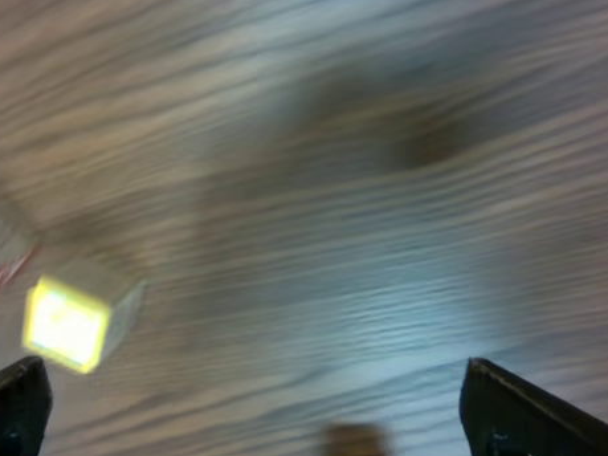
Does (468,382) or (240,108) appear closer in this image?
(468,382)

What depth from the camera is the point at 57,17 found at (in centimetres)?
14.4

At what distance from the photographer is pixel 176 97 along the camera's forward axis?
0.489ft

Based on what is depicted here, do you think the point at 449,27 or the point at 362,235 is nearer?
the point at 449,27

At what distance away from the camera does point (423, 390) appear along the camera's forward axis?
0.179 metres

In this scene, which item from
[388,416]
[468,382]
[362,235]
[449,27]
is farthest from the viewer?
[388,416]

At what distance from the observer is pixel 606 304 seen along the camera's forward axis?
0.159 m

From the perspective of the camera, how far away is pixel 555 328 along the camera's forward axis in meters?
0.164

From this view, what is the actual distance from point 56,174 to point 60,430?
0.141 metres

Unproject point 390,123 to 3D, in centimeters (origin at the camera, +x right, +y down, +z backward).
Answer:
(2.8, -3.4, -14.6)

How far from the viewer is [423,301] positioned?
166 millimetres

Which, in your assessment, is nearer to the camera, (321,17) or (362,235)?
(321,17)

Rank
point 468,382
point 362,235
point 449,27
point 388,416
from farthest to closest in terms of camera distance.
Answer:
point 388,416 > point 362,235 > point 449,27 > point 468,382

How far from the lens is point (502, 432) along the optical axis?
0.085 metres

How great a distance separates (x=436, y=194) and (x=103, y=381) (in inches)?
6.74

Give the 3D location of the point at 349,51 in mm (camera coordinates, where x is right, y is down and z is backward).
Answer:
(14, -57, -139)

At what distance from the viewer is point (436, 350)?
0.564 ft

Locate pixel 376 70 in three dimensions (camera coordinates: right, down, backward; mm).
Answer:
(23, -50, -141)

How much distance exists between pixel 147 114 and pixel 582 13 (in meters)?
0.139

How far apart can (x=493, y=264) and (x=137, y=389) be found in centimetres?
16.3

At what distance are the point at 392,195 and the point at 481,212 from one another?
3.0cm

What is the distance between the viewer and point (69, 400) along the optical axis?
0.674ft

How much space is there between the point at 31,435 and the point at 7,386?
1.6 centimetres
